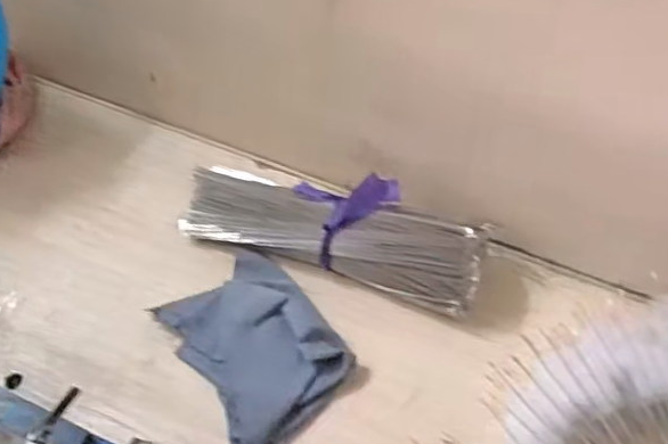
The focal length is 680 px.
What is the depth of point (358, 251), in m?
0.543
